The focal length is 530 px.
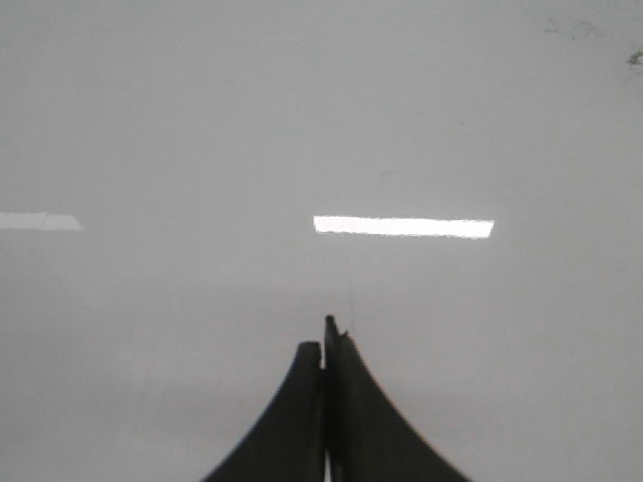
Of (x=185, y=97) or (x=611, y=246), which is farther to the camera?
(x=185, y=97)

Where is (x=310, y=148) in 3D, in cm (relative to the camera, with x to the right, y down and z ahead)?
(-0.6, -5.6, 31.8)

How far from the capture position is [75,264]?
0.330m

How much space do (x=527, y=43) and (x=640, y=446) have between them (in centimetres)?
23.7

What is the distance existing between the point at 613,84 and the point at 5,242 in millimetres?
384

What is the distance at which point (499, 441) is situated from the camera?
0.297 meters

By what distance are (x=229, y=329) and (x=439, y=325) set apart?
123mm

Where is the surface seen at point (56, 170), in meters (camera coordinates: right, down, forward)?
(-0.167, -0.045, 0.333)

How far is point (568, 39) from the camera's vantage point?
0.320 meters

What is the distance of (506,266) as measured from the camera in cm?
30.3

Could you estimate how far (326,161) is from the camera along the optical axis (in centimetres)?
31.6

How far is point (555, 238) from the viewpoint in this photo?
303 mm

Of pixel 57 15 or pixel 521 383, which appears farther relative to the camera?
pixel 57 15

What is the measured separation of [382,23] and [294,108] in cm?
7.6

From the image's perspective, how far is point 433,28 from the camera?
32.5 centimetres

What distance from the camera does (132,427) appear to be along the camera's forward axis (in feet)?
1.037

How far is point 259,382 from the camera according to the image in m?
0.311

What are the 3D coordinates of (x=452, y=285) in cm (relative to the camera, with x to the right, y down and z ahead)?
(7.5, 2.5, 30.4)

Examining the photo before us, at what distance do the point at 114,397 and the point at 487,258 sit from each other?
23.5 centimetres

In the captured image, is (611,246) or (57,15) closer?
(611,246)

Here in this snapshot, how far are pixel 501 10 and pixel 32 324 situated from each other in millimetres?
346
